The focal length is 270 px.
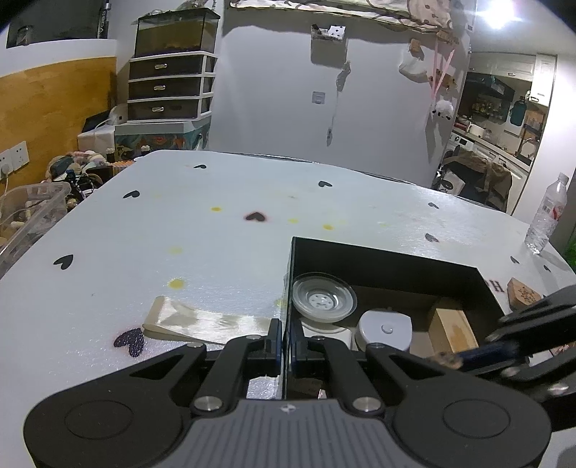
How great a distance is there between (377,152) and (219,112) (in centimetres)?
74.7

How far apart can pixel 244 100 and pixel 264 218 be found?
93.9 cm

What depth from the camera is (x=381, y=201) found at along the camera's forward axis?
48.1 centimetres

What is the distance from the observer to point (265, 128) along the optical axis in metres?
1.101

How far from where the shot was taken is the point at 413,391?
0.061m

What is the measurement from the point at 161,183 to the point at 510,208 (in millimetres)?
2348

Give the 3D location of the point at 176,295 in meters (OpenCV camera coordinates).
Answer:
(-0.105, 0.031, 0.238)

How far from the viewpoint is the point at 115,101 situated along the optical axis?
3.157 ft

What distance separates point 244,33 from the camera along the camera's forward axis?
32.21 inches

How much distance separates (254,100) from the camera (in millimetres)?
1024

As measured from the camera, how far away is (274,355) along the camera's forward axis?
0.319ft

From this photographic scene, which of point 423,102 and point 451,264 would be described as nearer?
point 451,264

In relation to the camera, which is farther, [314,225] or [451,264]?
[314,225]

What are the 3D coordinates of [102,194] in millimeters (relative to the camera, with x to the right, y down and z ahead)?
(-319, -118, 373)

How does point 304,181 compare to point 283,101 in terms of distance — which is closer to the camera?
point 304,181

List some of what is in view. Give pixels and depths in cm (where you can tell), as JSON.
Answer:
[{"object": "clear round dish", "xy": [323, 297]}, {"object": "white round-cornered lid", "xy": [385, 329], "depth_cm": 21.8}, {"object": "wooden block", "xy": [452, 329], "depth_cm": 21.5}]

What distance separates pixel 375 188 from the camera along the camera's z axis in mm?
532

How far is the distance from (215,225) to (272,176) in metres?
0.207
